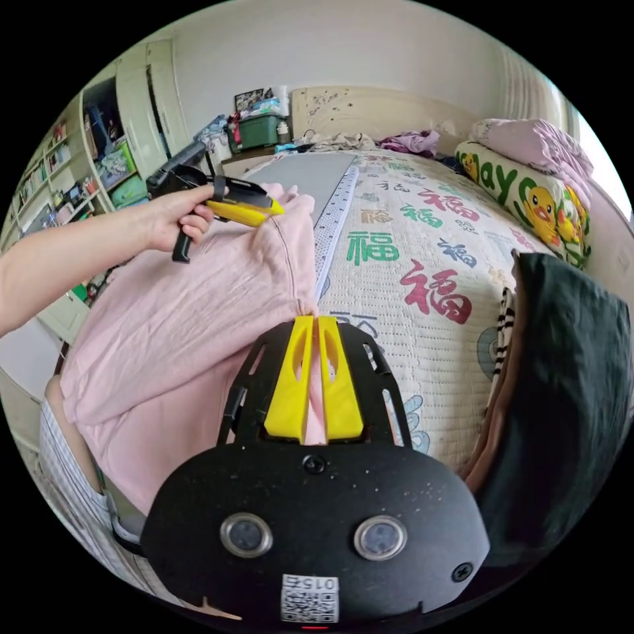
[request] Now find how far the spot at 255,197 is from the spot at 220,195. In cm, please.
[reply] 6cm
[request] Which one is farther, camera-wise: the spot at 345,287 or the spot at 419,369?
[reply] The spot at 345,287
[request] Depth reading at the spot at 440,185? In cm, please.
[reply] 54cm
